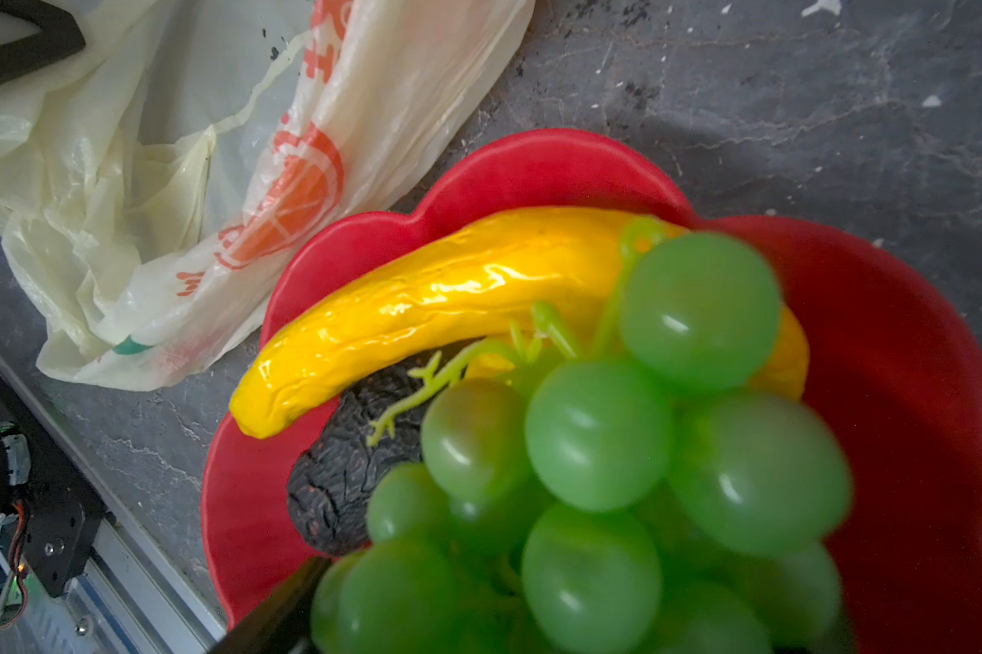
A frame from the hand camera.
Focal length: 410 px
Q: To grab the red flower-shaped plastic plate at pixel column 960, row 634, do I steer left or right? Tell me briefly.
A: From what I can see, right.
Q: Tool frame: the red flower-shaped plastic plate's up/down offset from the tool axis (centimetres)? Tell me briefly.
A: I'd say 0.4 cm down.
Q: Need the left-right offset of the plastic bag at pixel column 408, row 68 wrt the fingertips. Give it in centimetres. Tell me briefly.
A: 3.1 cm to the left, roughly.
Q: Give me the depth of the red flower-shaped plastic plate. Give it in centimetres. Tell me briefly.
A: Close to 8.8 cm.
